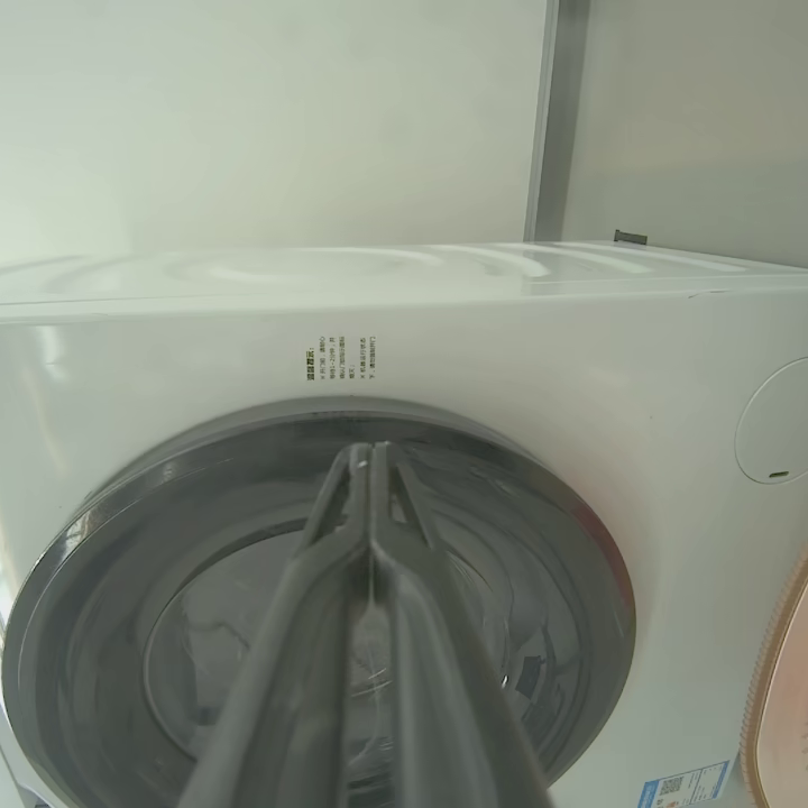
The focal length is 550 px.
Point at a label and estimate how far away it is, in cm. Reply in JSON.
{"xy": [342, 355], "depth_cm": 38.0}
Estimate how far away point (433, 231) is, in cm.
95.1
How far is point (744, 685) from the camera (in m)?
0.566
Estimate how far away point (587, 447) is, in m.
0.433
